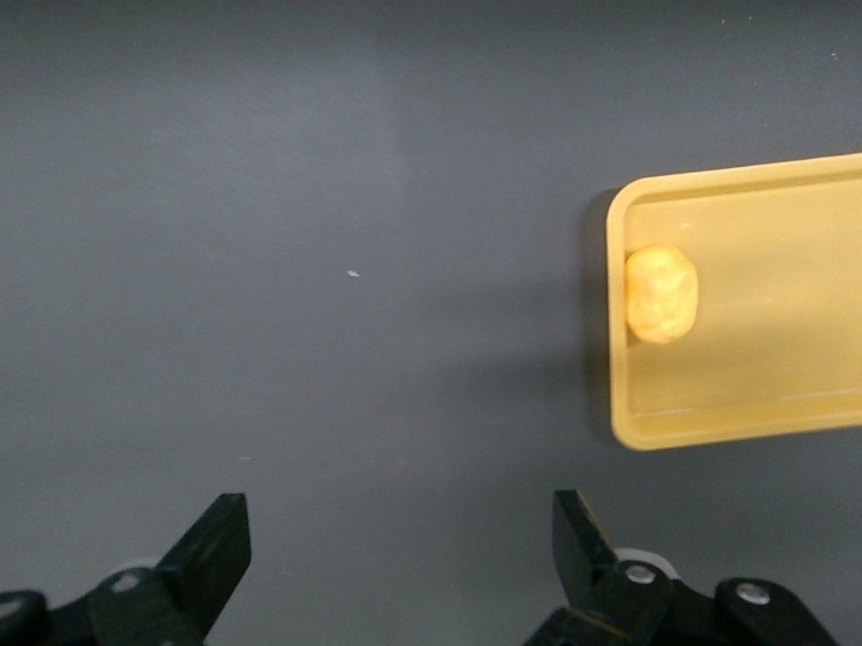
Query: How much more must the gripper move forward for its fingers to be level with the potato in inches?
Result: Around 12.1 in to go.
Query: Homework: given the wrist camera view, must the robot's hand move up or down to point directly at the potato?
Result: Up, toward the potato.
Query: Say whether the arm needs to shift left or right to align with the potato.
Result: Right, I think.
